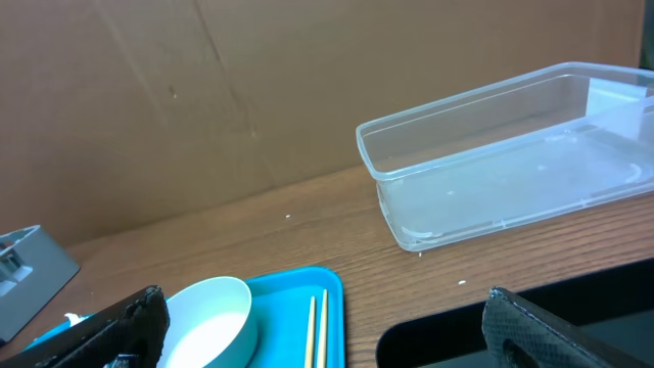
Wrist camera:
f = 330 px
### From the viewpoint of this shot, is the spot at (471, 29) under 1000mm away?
yes

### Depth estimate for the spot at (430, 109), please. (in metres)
About 0.472m from the camera.

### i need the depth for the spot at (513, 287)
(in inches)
Roughly 11.7in.

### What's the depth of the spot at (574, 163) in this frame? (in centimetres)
32.9cm or so.

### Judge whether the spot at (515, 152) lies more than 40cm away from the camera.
no

